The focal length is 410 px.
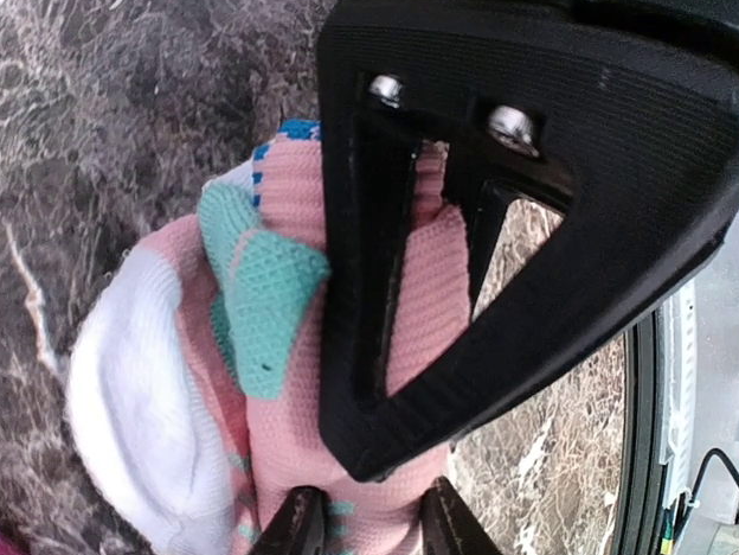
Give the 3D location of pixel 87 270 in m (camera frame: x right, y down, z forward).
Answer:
(-0.067, -0.002, 0.080)

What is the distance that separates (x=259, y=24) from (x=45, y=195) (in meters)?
0.08

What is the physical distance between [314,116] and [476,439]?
0.12m

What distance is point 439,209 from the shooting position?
7.1 centimetres

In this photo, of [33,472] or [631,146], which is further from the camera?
[33,472]

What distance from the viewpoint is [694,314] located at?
0.24 meters

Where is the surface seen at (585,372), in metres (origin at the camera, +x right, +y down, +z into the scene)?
(0.099, 0.043, 0.166)

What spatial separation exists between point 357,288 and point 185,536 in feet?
0.22

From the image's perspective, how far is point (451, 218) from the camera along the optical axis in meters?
0.07

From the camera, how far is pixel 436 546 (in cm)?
7.0

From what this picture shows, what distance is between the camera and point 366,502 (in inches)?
3.03

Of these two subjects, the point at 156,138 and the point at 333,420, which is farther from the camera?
the point at 156,138

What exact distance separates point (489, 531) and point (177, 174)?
0.536 ft

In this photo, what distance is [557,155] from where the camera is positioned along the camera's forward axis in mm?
39

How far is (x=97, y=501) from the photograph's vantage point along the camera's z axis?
0.07m

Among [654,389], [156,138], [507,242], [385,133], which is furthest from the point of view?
[654,389]

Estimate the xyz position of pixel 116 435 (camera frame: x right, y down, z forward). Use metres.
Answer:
(-0.052, 0.032, 0.068)

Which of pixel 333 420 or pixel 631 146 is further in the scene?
pixel 333 420

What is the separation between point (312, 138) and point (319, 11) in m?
0.07

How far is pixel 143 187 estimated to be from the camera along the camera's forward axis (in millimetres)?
88

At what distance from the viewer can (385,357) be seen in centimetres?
6.7

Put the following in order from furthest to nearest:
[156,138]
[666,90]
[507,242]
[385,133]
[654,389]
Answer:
[654,389] → [507,242] → [156,138] → [385,133] → [666,90]

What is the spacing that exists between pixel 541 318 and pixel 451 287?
2.8cm
